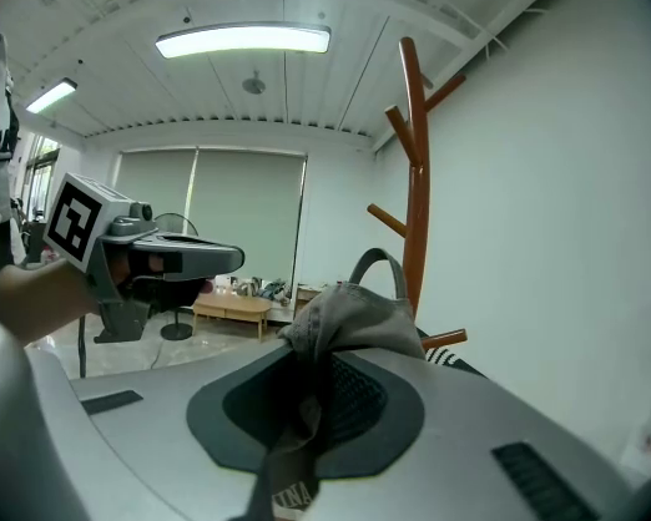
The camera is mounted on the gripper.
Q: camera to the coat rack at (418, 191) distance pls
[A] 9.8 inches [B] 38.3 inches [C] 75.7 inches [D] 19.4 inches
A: A
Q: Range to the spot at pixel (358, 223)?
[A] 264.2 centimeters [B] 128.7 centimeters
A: A
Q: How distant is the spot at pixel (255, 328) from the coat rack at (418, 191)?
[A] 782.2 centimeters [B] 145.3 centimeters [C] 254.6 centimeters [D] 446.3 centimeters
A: C
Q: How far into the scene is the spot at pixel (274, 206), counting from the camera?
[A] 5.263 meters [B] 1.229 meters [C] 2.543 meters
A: C
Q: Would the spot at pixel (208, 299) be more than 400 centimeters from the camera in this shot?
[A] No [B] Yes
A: A
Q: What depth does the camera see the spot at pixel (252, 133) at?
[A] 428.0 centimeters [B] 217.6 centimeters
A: B
